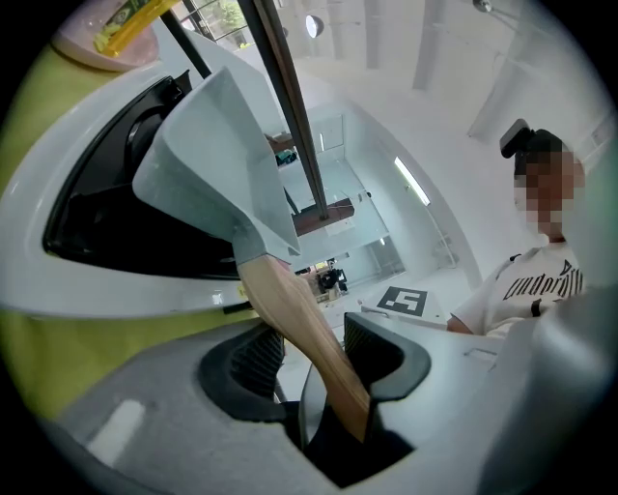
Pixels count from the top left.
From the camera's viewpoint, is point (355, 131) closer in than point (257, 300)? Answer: Nope.
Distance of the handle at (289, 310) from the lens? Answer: 7 cm.
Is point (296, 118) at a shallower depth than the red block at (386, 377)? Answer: Not in view.
